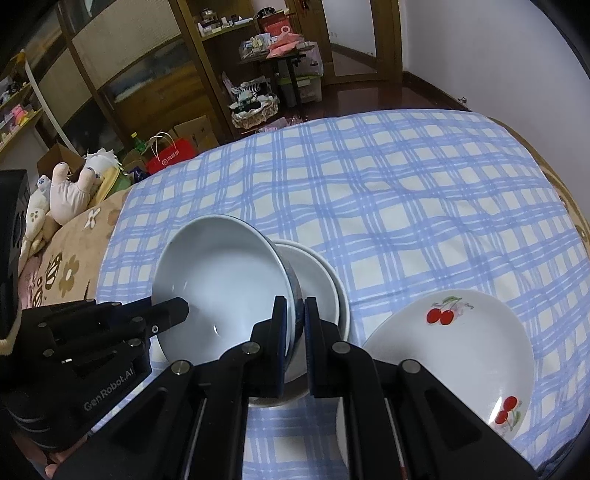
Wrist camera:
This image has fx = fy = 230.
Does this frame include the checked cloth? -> yep
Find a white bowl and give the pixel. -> x=321, y=284
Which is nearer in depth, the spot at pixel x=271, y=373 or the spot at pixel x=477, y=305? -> the spot at pixel x=271, y=373
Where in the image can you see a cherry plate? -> x=454, y=351
